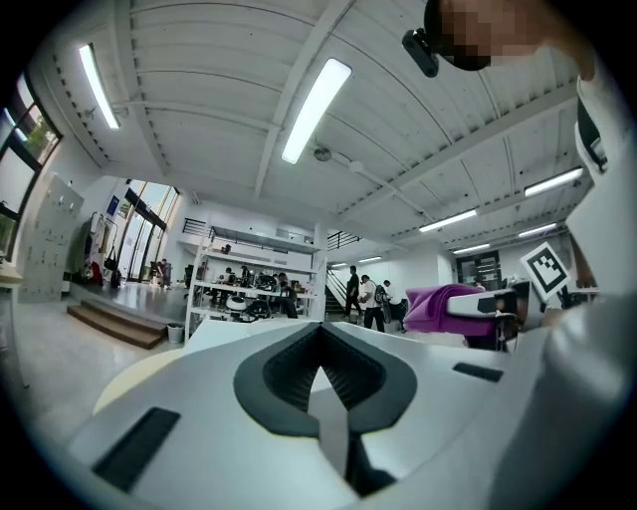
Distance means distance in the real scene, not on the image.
Operator: Between the point at (452,196) and the point at (246,313), what's the distance?
Robot: 407 cm
Operator: How far back from the lens is the point at (413,203)?
Robot: 250 cm
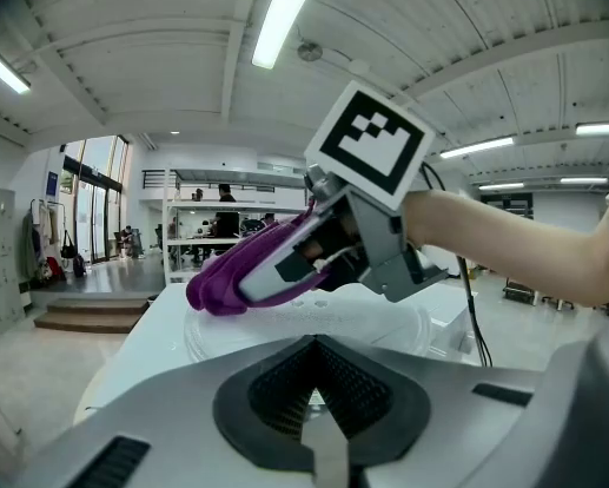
Operator: Between the point at (381,270) and the point at (226,180), what's the distance?
Robot: 270 cm
Operator: How far back from the lens is the point at (373,109)?
Robot: 9 cm
